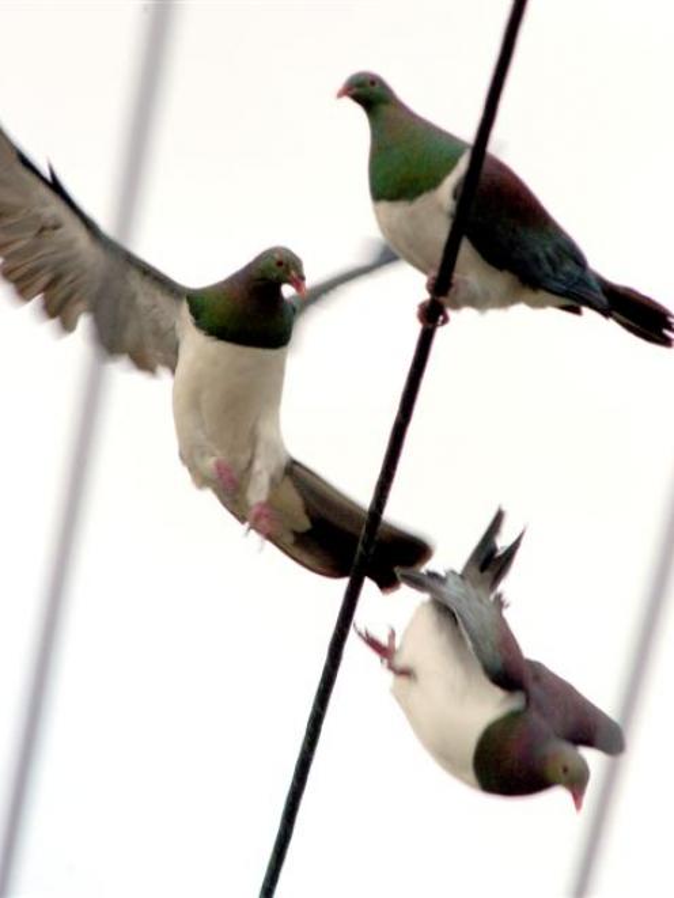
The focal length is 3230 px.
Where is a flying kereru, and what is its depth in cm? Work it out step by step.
Pixel: (488, 688)
Endpoints: (412, 571), (578, 807)
Apparent span = sqrt((578 - 412)^2 + (807 - 571)^2) = 289 px
Actual span ≈ 33.0 cm
Depth = focal length * actual span / apparent span = 3230 * 33.0 / 289 = 368.8 cm
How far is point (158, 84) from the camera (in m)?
4.915
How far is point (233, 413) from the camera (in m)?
3.655
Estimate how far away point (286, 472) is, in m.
3.759
